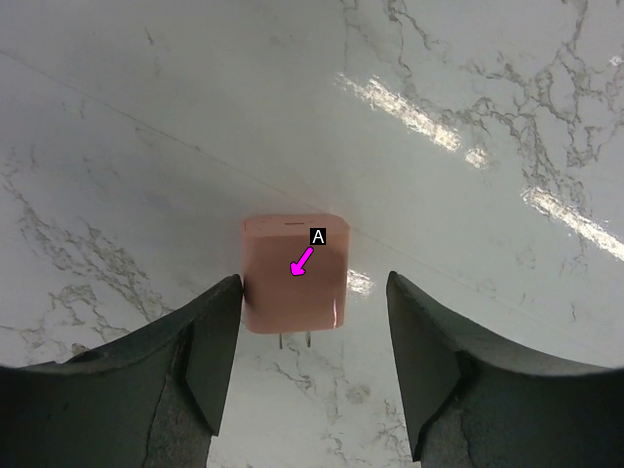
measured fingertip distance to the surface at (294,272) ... 9 millimetres.
